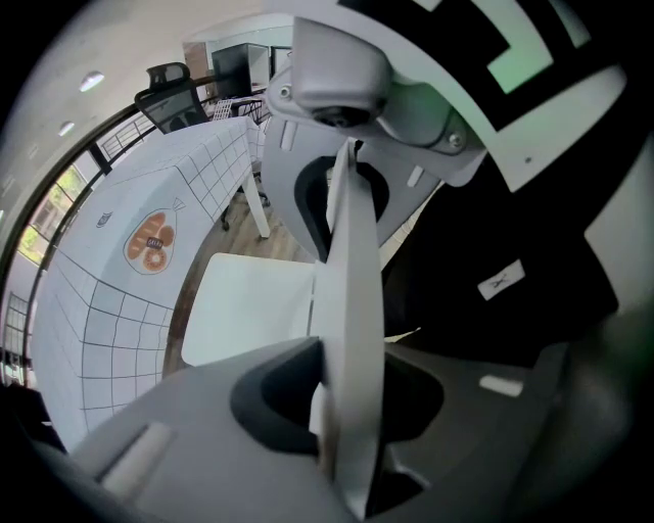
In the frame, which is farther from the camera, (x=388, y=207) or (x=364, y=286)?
(x=388, y=207)

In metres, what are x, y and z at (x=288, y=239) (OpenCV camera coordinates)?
(-0.309, -0.157, 1.110)

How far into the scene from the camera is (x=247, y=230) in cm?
111.4

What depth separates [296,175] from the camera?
0.274ft

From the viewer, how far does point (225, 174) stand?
0.483 metres

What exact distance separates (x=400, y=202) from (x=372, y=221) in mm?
23

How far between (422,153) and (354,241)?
61 millimetres

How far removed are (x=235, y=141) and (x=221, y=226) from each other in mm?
847

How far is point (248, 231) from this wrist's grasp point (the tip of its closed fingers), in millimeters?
1225

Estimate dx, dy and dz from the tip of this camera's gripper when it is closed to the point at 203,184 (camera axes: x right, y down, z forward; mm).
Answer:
(-435, -311, 291)

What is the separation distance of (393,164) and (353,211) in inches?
1.50

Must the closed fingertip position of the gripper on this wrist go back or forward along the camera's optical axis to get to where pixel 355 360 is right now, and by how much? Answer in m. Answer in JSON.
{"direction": "back", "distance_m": 0.048}

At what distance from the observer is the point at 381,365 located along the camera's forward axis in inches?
2.45

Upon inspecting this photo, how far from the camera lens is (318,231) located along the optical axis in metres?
0.123

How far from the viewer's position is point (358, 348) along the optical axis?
65 mm

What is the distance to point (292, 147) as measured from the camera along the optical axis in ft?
0.236

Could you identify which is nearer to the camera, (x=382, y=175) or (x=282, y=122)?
(x=282, y=122)

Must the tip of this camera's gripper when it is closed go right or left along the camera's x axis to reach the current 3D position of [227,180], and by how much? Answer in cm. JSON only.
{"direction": "left", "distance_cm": 41.7}

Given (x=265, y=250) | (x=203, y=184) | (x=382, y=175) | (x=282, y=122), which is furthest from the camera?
(x=265, y=250)

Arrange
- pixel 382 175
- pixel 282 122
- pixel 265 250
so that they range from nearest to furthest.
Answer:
pixel 282 122
pixel 382 175
pixel 265 250

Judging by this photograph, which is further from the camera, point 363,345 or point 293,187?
point 293,187

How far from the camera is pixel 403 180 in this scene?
0.268 ft

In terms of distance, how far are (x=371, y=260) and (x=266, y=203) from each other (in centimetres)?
136.1

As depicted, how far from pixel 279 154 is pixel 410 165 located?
2.94 inches

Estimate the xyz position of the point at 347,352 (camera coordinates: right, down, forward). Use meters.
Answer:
(0.008, 0.042, 0.063)

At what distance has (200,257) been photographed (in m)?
0.998

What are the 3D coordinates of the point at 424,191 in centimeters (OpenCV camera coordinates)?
(5.9, -4.4, 8.3)
